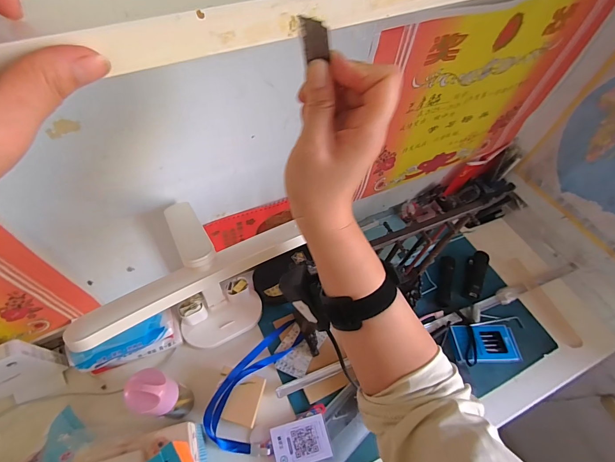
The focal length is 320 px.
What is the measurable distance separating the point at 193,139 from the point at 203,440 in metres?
0.503

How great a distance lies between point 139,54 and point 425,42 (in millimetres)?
432

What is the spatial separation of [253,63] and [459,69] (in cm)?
35.5

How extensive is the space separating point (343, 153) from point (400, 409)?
0.750ft

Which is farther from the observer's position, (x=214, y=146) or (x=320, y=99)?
(x=214, y=146)

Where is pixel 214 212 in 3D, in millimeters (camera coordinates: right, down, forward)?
(-156, -30, 527)

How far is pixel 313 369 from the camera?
626 mm

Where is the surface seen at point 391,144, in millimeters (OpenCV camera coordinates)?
(155, -161, 623)

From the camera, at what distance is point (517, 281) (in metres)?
0.774

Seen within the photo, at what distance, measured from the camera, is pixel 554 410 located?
980 millimetres

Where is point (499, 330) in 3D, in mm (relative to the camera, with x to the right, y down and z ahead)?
(400, 210, 695)

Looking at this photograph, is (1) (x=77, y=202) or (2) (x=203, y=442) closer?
(1) (x=77, y=202)

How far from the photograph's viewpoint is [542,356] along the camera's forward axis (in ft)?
2.279

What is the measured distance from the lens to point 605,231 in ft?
2.383

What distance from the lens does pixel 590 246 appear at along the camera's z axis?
2.496 ft

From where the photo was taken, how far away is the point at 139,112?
34.6cm

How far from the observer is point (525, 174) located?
83.2 cm

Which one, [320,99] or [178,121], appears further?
[178,121]

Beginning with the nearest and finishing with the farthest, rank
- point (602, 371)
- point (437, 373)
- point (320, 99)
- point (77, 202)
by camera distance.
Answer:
point (320, 99) < point (437, 373) < point (77, 202) < point (602, 371)

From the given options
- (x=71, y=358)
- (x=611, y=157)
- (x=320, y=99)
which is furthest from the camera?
(x=611, y=157)

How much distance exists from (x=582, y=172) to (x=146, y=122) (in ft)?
2.764

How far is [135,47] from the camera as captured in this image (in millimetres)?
164

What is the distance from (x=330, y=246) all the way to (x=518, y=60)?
1.839 feet
